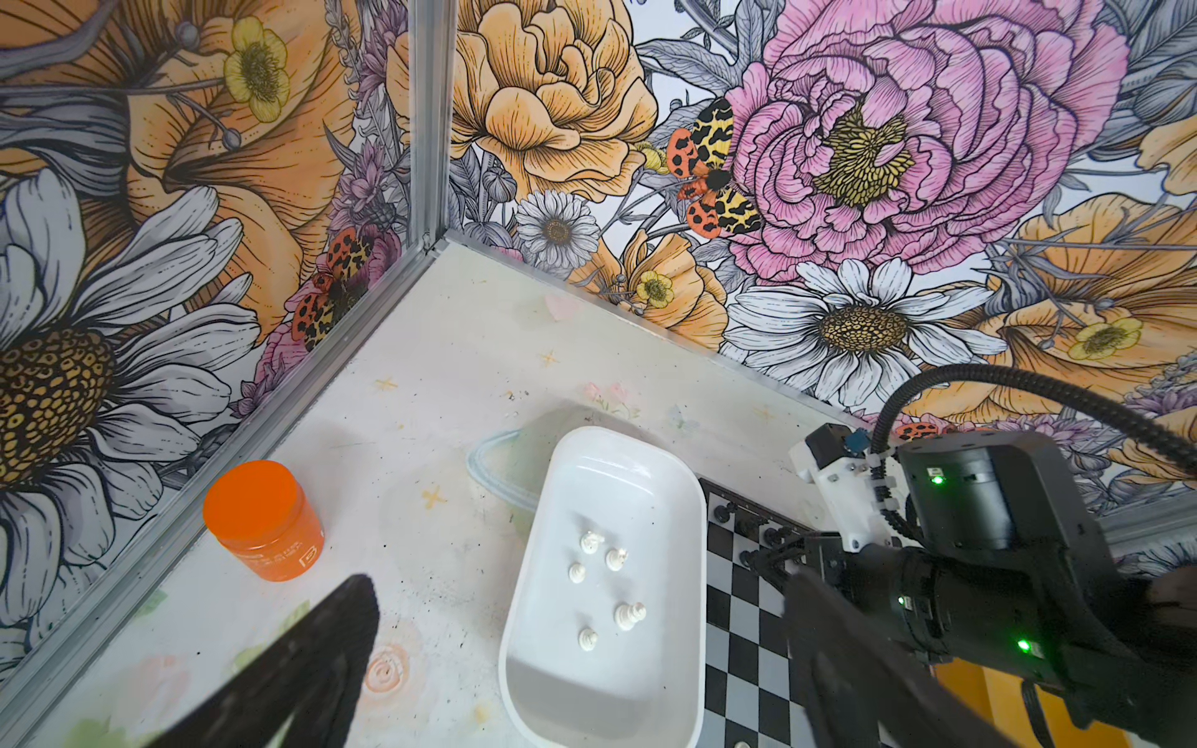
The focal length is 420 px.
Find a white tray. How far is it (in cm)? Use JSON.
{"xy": [621, 694], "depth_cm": 36.7}
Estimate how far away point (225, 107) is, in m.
0.301
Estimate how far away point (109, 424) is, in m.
0.309
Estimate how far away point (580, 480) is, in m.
0.470
